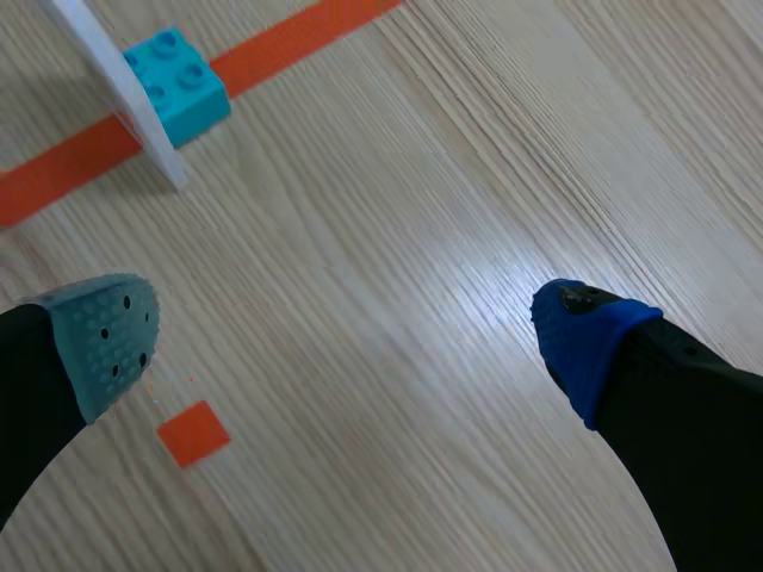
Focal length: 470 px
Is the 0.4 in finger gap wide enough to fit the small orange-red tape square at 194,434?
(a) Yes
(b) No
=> b
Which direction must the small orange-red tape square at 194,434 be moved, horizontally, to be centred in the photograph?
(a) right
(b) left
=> a
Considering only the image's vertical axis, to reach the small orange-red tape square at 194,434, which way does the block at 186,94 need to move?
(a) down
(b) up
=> a
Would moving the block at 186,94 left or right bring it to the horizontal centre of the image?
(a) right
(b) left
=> a
